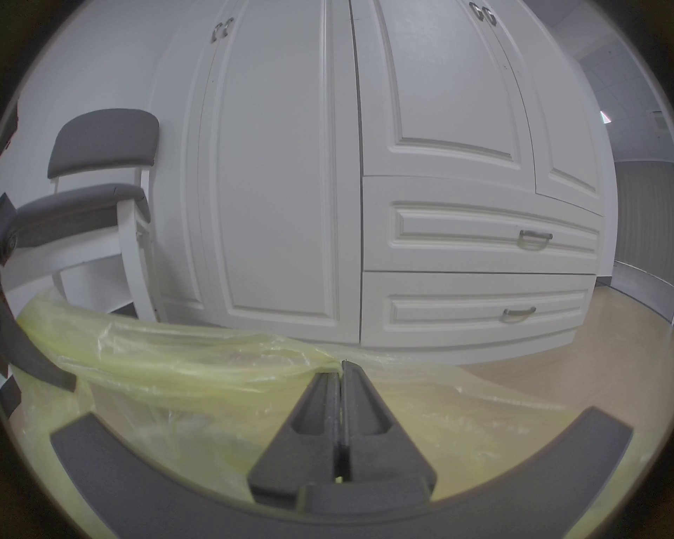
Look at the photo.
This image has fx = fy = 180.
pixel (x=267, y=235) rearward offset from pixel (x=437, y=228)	0.061 metres
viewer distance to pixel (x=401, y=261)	0.339 metres
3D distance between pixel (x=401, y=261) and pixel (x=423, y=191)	0.138 metres
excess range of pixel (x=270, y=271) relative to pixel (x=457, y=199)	0.102 metres
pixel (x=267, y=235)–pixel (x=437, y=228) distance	0.342 metres
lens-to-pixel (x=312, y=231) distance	0.353 metres
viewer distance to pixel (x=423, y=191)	0.297 metres
